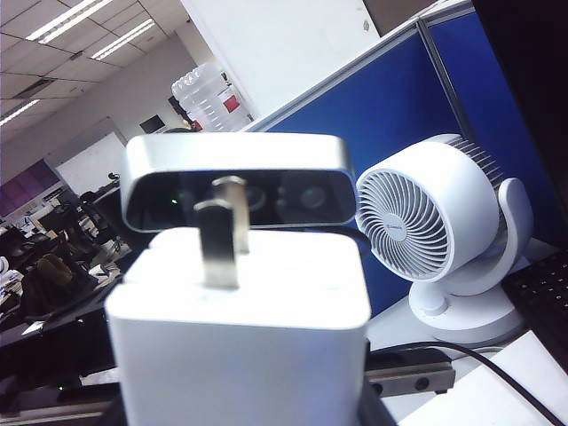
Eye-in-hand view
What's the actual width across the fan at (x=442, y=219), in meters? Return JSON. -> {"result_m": 0.201}
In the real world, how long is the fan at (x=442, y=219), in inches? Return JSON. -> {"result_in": 11.6}
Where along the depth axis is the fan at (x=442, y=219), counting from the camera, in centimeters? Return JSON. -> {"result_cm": 50.7}
